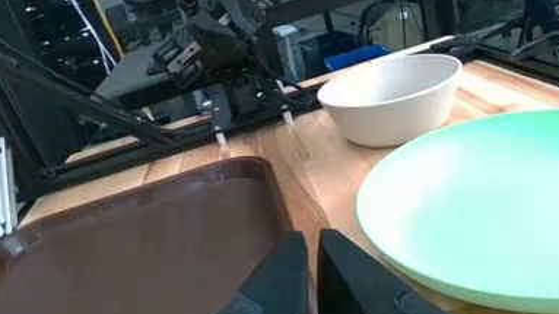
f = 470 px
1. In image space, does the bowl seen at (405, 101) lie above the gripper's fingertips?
Yes
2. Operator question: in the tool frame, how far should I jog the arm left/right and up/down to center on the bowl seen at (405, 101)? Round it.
Right 14 centimeters, then down 5 centimeters
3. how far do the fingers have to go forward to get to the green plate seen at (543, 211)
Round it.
23 centimeters
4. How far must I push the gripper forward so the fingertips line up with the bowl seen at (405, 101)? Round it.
39 centimeters
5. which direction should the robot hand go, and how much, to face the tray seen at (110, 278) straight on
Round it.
Left 16 centimeters, then down 21 centimeters
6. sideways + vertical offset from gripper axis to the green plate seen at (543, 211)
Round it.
Right 21 centimeters, then down 10 centimeters
